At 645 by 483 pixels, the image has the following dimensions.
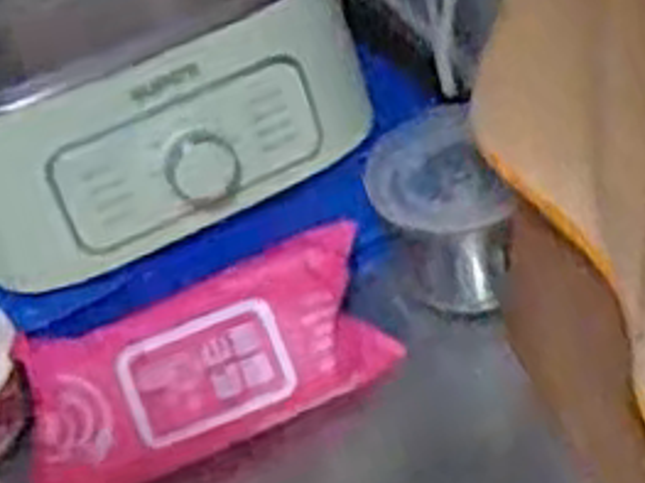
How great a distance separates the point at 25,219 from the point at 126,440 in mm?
128

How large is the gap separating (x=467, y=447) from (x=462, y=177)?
0.16 metres

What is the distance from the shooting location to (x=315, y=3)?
743 mm

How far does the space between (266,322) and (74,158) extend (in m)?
0.13

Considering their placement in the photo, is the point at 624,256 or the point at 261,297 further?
the point at 261,297

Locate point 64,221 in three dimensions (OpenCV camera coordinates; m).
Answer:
(-0.133, -0.011, 0.762)

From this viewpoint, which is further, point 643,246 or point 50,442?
point 50,442

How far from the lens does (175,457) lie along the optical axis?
77.0 cm

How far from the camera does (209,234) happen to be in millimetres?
771

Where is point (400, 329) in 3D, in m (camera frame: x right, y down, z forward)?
(0.045, 0.051, 0.815)

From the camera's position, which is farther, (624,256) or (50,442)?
(50,442)

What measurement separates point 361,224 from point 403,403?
11.2 cm

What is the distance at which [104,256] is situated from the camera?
756 millimetres

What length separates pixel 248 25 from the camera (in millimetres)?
718

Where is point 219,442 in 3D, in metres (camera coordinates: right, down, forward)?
(-0.054, 0.107, 0.775)

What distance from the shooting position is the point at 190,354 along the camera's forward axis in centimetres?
75.1

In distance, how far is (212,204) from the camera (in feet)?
2.48

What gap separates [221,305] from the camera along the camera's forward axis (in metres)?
0.78

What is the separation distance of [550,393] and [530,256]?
0.254 feet

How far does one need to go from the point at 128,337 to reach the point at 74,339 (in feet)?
0.10

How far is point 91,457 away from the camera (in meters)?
0.75
